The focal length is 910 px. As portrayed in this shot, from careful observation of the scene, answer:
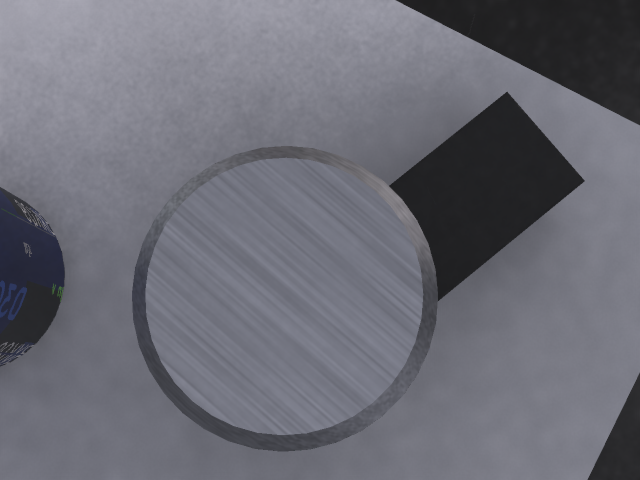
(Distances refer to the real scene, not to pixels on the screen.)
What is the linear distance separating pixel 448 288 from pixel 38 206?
15.3 cm

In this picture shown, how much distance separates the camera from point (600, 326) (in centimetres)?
32.3

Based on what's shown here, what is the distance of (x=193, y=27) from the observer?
0.34m

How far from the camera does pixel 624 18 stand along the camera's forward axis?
1.678 feet

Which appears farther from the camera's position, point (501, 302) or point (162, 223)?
point (501, 302)

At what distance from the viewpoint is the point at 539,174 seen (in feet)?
0.95

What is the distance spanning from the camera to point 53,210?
1.083 feet

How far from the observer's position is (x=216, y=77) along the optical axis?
1.107 feet

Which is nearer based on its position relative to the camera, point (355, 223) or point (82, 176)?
point (355, 223)

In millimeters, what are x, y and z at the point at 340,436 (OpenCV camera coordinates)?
(5, 46, 213)

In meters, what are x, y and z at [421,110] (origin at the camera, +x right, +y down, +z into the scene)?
(0.038, -0.048, 0.335)

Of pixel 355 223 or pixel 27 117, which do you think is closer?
pixel 355 223

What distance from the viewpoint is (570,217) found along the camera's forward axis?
0.33m

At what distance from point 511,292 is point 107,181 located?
15.2 centimetres

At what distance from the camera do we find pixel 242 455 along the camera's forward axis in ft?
1.04

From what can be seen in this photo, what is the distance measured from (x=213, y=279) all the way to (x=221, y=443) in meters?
0.12

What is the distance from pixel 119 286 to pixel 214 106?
0.07 m
